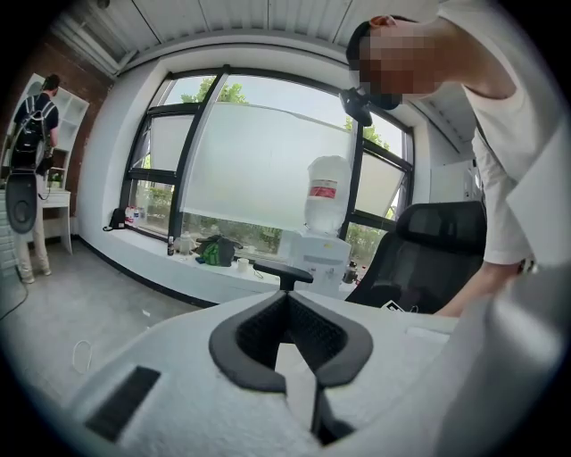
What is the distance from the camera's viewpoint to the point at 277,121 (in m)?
1.212

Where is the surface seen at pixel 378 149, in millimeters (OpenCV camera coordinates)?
(1110, -919, 1317)

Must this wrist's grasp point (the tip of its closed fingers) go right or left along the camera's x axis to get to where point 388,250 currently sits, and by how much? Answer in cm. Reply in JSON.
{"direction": "right", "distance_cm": 43.9}

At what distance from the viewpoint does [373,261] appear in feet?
1.796

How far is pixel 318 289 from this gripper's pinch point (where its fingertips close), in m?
0.741

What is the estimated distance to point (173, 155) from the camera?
1.165 m

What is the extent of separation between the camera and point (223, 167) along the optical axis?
121.7cm

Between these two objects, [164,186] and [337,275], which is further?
[164,186]

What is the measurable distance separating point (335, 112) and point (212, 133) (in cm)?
141.1

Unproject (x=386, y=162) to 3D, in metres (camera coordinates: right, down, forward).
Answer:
(1.277, -0.800, 1.401)

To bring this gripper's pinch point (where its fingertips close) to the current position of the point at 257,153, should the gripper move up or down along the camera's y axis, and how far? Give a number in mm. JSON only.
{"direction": "up", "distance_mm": 775}

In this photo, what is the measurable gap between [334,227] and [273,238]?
742 mm

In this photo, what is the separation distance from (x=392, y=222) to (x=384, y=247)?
123.7cm

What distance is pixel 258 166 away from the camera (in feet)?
4.104

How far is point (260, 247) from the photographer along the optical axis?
4.452ft

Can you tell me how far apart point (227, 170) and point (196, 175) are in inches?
13.34

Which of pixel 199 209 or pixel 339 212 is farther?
pixel 199 209

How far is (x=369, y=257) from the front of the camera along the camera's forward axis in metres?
1.461

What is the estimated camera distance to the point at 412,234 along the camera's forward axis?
417 millimetres

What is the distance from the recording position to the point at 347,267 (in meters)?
1.290

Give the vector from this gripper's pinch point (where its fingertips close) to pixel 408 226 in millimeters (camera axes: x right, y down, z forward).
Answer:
(480, -50, 325)

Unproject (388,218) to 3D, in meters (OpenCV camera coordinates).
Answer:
(1.320, -0.093, 1.508)

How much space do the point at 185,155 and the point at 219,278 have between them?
48.03 inches

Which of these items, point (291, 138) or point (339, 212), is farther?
point (291, 138)

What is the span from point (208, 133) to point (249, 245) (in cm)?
128.0
